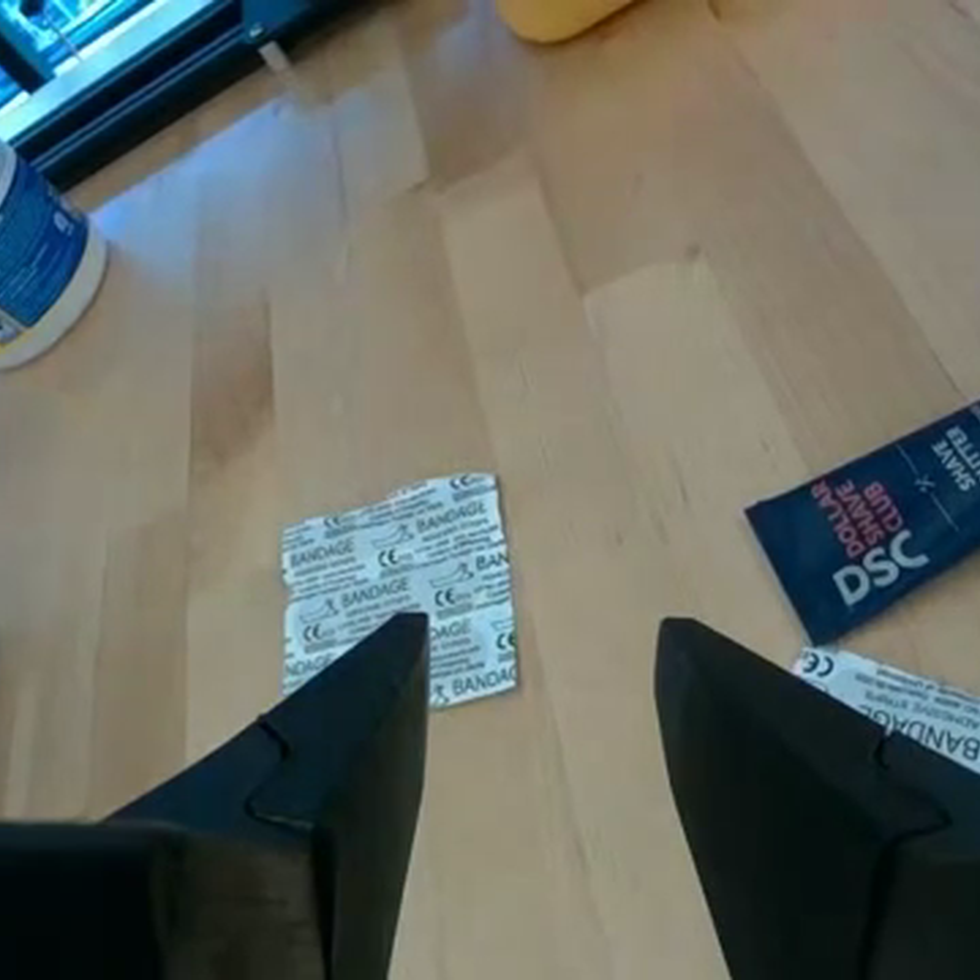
Prompt: If the dark tube marked dsc at [970, 491] were nudged toward the picture's centre line, which way would it travel, left or right?
Response: Left.

Prompt: If the silvery packet at [401, 578] and the dark tube marked dsc at [970, 491] were packed in a box in reverse order from how the photo shows them, which side would the dark tube marked dsc at [970, 491] be on, left or right?
Response: Left.

